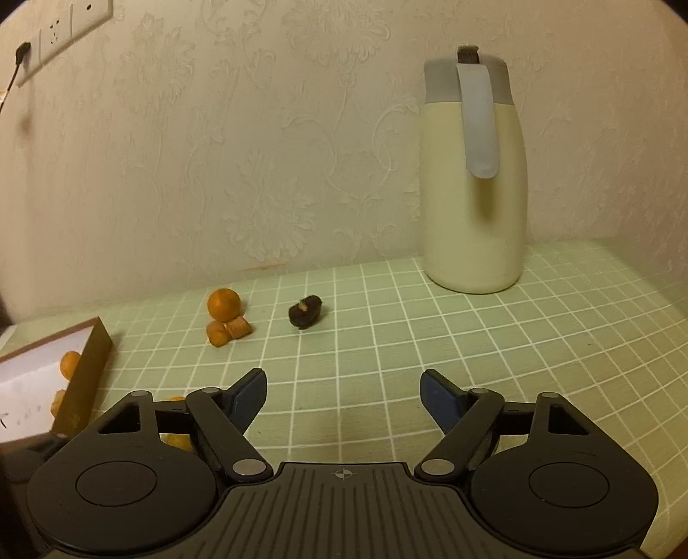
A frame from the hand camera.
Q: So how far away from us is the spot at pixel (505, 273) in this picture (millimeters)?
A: 337
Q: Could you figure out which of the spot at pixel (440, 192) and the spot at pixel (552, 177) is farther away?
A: spot at pixel (552, 177)
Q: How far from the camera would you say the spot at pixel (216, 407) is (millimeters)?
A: 82
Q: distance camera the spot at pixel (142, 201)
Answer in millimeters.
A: 412
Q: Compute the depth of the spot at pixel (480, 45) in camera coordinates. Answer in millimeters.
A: 311
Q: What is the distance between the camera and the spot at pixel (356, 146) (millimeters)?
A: 394
